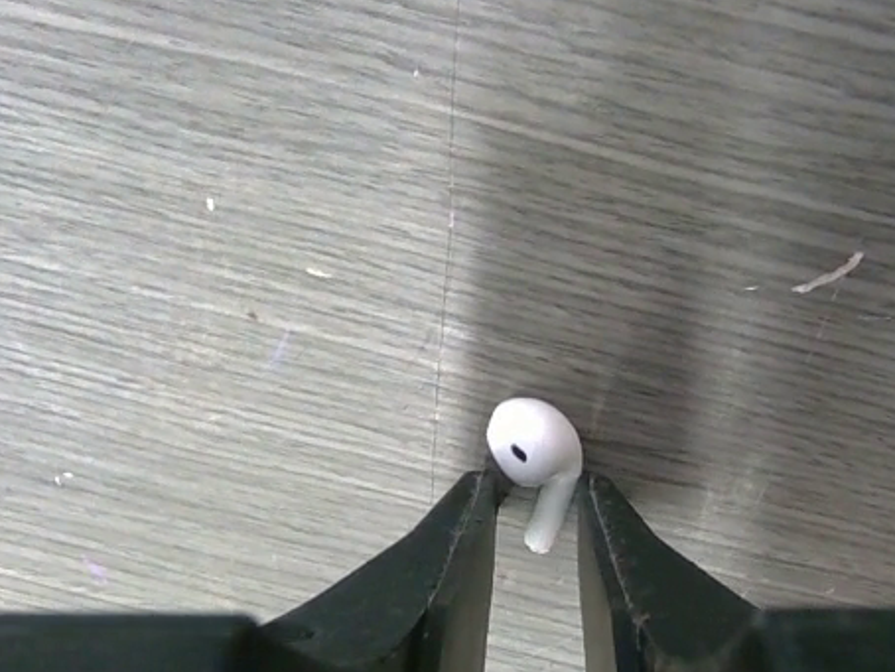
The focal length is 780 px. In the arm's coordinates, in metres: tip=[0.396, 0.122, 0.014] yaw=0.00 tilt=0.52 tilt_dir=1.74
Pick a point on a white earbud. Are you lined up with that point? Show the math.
White earbud: pixel (537, 448)
Going straight down, the gripper lands at: (534, 489)
Gap right in the picture: about 0.001 m
Gap up in the picture: about 0.010 m
Picture right, in the arm's axes = (cos(yaw), sin(yaw)) = (cos(0.00), sin(0.00)) = (1.000, 0.000)
Picture up, in the arm's axes = (-sin(yaw), cos(yaw)) = (0.000, 1.000)
Move = gap right * picture right + gap up * picture up = 0.001 * (1.000, 0.000) + 0.010 * (0.000, 1.000) = (0.001, 0.010) m
Target = tip + move = (0.396, 0.122) + (0.001, 0.010) = (0.397, 0.132) m
Distance to move = sqrt(0.001^2 + 0.010^2) = 0.010 m
Lined up (within 0.02 m)? 0.010 < 0.02, so yes
